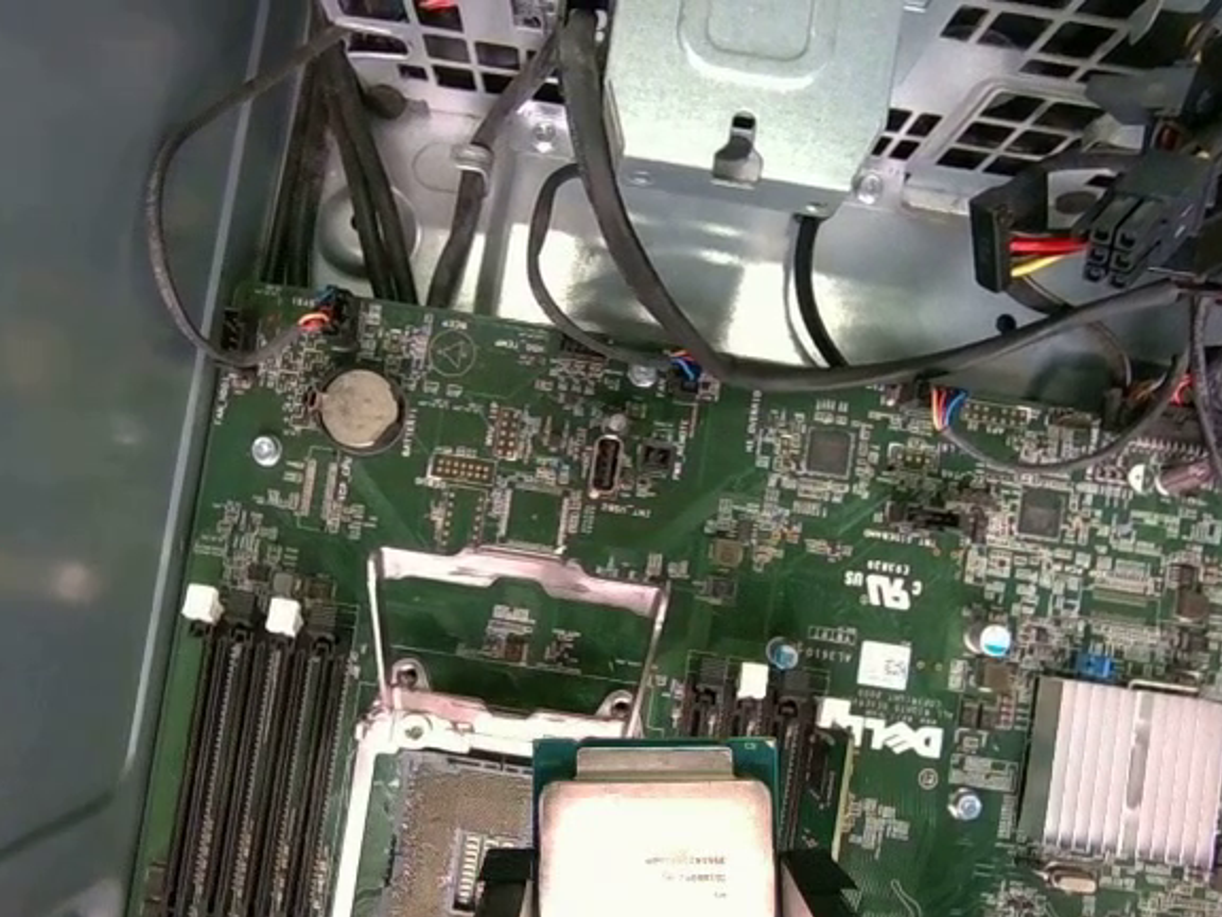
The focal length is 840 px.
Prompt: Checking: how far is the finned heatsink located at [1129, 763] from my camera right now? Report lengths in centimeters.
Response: 20.9 centimeters

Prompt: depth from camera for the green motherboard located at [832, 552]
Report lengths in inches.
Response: 8.7 inches

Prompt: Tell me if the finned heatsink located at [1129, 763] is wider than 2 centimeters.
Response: Yes

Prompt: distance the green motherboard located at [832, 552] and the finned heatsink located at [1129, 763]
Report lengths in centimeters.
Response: 9.0 centimeters

